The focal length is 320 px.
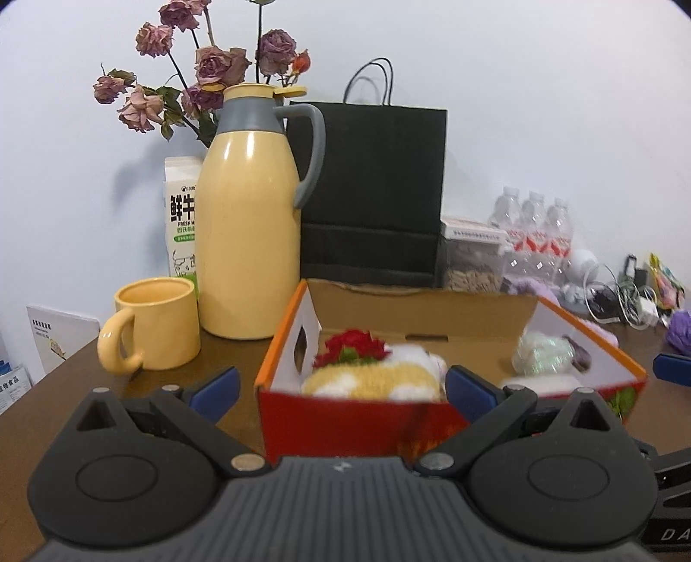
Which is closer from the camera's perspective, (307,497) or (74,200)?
(307,497)

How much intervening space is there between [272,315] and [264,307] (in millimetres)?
15

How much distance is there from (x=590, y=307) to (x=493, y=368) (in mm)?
441

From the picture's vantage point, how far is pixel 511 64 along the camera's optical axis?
1.562ft

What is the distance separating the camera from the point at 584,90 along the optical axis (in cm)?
47.0

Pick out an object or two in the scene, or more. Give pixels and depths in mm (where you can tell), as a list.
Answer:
- milk carton [179, 220]: 431 mm
- brown table [225, 359]
- yellow flask [248, 224]: 342 mm
- red box [359, 419]: 180 mm

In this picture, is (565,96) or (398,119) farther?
(565,96)

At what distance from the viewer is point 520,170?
0.547 metres

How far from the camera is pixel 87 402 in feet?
0.231

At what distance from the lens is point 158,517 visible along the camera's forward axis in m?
0.038

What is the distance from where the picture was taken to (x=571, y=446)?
54mm

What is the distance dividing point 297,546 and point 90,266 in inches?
35.50

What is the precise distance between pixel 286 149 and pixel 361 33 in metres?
0.364

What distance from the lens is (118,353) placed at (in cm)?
24.2

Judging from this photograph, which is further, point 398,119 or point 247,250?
point 398,119

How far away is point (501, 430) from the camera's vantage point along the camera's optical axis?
0.229ft

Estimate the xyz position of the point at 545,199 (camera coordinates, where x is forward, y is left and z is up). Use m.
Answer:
(0.561, -0.421, 0.186)

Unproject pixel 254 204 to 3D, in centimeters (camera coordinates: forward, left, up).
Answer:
(33.8, 9.9, 9.3)
